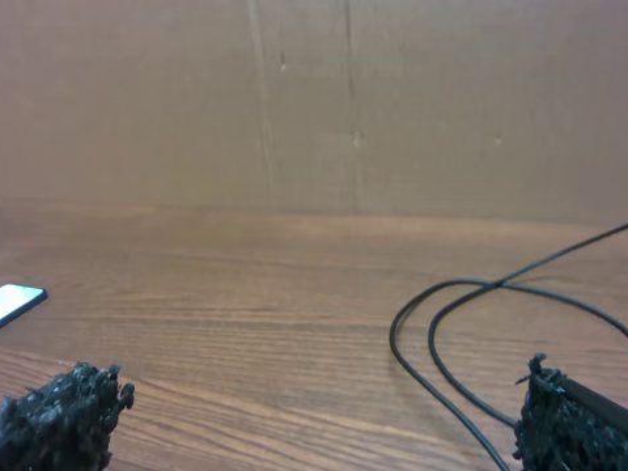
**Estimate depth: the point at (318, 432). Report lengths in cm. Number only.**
31.1

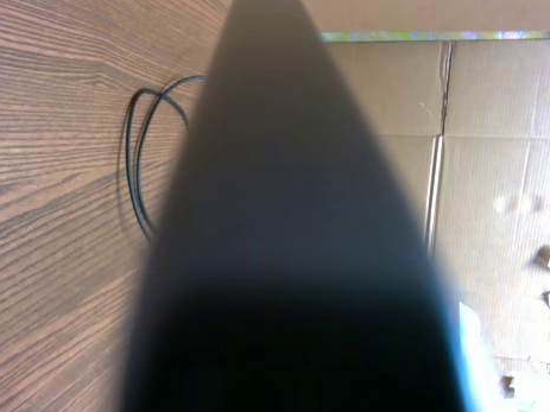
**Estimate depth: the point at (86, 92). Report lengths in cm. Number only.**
34.4

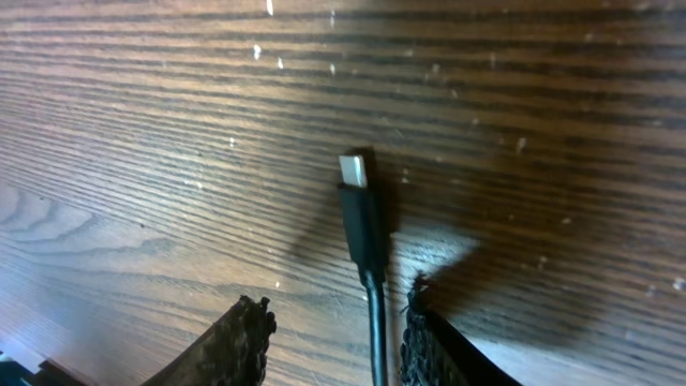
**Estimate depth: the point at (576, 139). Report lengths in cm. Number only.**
6.1

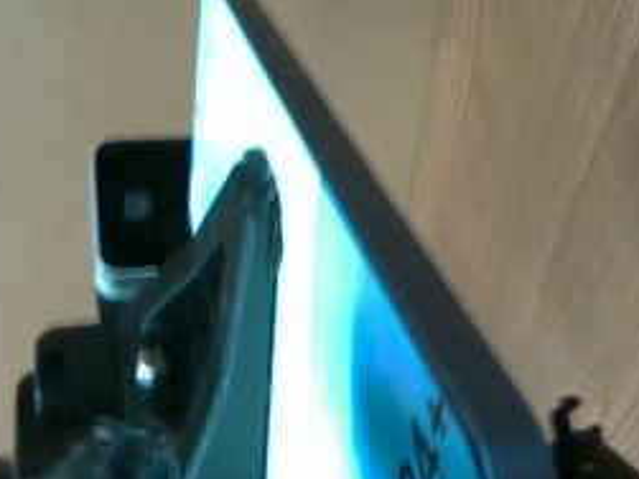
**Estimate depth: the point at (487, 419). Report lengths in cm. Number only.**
8.7

